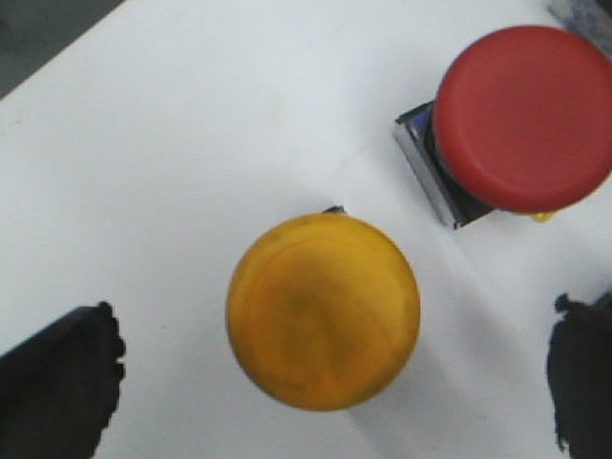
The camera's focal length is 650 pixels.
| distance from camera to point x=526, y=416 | 20 cm. |
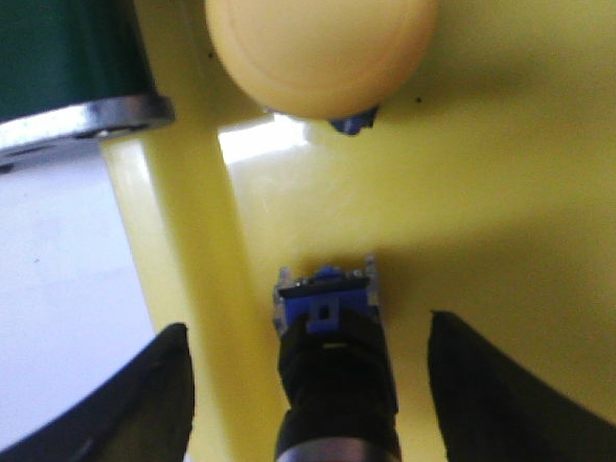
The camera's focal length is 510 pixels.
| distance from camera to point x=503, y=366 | 9 cm. |
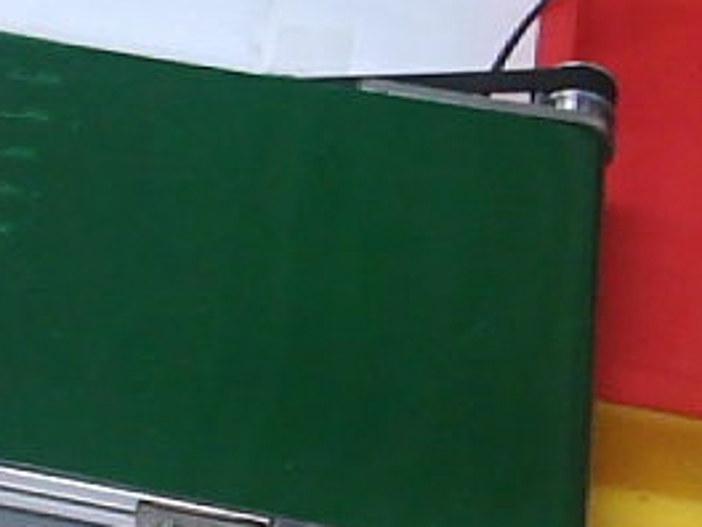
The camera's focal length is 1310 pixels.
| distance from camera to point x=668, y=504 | 41 cm. |
